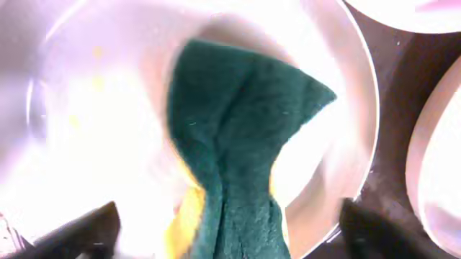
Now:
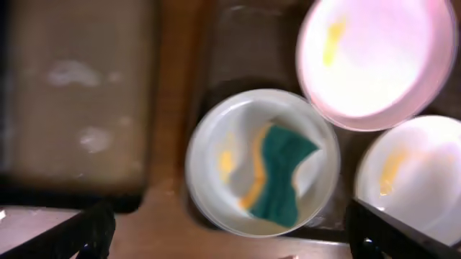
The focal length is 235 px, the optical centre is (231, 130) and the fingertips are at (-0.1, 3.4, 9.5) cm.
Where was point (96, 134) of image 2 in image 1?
out of view
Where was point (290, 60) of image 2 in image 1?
out of view
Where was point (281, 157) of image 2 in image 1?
[228, 131]
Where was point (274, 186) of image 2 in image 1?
[220, 209]
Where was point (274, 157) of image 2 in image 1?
[211, 136]
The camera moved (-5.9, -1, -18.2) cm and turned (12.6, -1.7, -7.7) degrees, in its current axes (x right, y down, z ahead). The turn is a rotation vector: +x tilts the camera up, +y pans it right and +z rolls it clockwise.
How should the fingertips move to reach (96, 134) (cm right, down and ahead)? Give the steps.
Match in image 1: out of view, so can't triangulate
Depth ≈ 29.3 cm
Right of the camera ≈ -17.0 cm
Down from the camera ≈ 0.6 cm
From the fingertips = (right, down, depth) - fingertips = (-17.0, 0.6, 29.3) - (-0.1, 3.4, 9.5) = (-16.9, -2.8, 19.8) cm
If I closed now, would that point be between the fingertips? no
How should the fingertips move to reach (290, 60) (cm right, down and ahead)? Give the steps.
Match in image 1: out of view, so can't triangulate
Depth ≈ 30.2 cm
Right of the camera ≈ 7.7 cm
Down from the camera ≈ -9.1 cm
From the fingertips = (right, down, depth) - fingertips = (7.7, -9.1, 30.2) - (-0.1, 3.4, 9.5) = (7.8, -12.5, 20.7) cm
If I closed now, would that point be between the fingertips? no
